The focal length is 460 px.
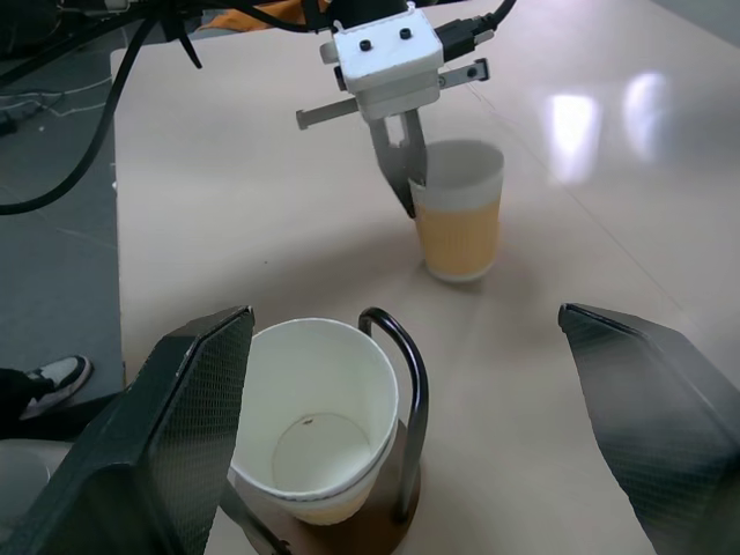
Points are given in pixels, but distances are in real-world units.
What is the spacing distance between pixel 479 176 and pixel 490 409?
154mm

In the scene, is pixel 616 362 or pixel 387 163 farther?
pixel 387 163

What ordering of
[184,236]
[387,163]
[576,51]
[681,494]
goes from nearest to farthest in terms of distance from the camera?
[681,494]
[387,163]
[184,236]
[576,51]

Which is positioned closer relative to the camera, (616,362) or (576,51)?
(616,362)

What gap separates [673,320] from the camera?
33.2 cm

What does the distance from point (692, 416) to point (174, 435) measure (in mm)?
74

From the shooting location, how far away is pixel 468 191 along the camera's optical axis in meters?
0.286

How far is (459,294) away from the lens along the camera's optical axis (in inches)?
13.68

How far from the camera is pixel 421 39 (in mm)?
202

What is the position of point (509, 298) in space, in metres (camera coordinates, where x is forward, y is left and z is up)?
(0.344, -0.109, -0.015)

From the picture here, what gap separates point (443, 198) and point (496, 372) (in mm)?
122

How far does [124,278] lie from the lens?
0.368 m

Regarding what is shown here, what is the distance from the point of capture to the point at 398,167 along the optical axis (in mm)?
298

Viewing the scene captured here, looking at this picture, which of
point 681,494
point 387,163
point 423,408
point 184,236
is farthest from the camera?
point 184,236

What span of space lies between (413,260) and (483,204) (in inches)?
3.46

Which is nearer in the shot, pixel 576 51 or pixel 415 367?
pixel 415 367

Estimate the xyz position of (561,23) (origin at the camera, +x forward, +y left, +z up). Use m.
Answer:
(0.666, -0.291, 0.377)

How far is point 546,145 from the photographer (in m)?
0.468

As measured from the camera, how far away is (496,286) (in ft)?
1.155

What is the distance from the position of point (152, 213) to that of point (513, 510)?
1.225ft

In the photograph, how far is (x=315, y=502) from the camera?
17.6 centimetres

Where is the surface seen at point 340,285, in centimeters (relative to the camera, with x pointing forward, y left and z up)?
(35.5, 1.9, -0.5)
